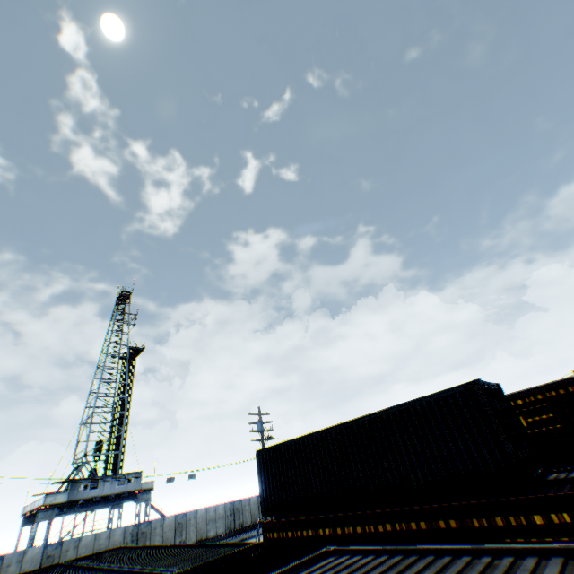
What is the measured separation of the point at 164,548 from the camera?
11836mm

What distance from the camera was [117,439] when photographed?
124 ft

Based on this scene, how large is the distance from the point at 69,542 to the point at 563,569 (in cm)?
3573

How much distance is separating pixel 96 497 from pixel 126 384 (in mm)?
14590

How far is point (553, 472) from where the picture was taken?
407 inches

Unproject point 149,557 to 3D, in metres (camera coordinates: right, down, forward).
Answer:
(-5.03, 9.89, 10.49)

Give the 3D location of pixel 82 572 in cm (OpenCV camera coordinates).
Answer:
(-722, 1011, 1016)

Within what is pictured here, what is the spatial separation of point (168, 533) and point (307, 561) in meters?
33.3

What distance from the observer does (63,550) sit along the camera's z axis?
2420 cm

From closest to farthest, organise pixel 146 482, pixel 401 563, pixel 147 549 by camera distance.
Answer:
pixel 401 563, pixel 147 549, pixel 146 482

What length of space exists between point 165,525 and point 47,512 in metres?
11.2

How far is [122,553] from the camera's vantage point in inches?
506

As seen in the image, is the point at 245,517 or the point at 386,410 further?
the point at 245,517

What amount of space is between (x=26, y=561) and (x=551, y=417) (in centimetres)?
3763

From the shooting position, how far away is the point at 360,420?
39.8 feet

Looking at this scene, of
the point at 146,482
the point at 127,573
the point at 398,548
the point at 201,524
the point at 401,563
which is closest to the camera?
the point at 401,563

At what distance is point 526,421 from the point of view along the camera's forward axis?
558 inches

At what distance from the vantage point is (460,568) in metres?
4.12

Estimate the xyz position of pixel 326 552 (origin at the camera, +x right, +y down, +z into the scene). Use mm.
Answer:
(847, 5627, 6094)

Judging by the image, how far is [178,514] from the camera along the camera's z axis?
30.8 metres

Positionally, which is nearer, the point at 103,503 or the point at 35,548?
the point at 35,548

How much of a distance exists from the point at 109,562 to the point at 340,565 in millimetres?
11128
